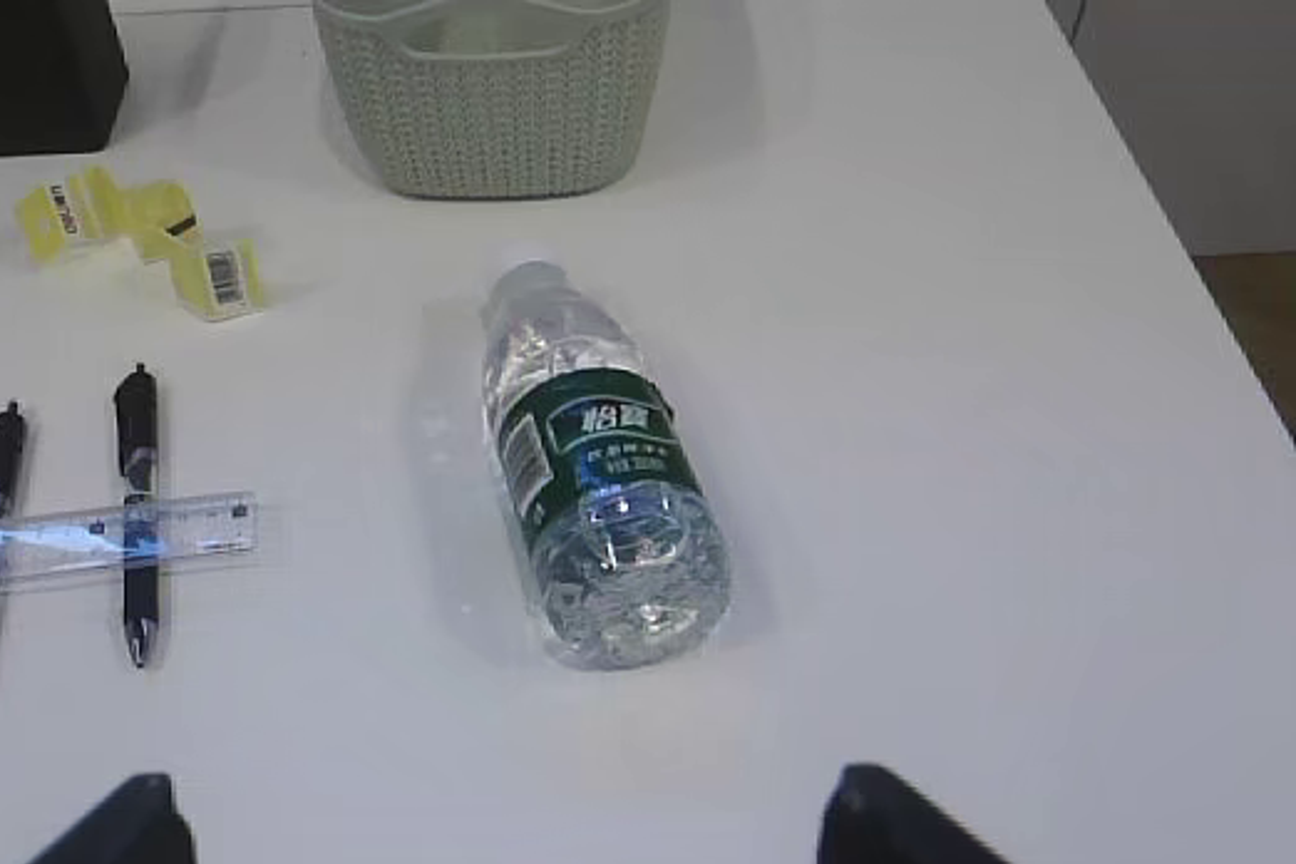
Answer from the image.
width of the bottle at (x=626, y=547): 2.2 inches
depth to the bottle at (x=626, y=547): 14.0 inches
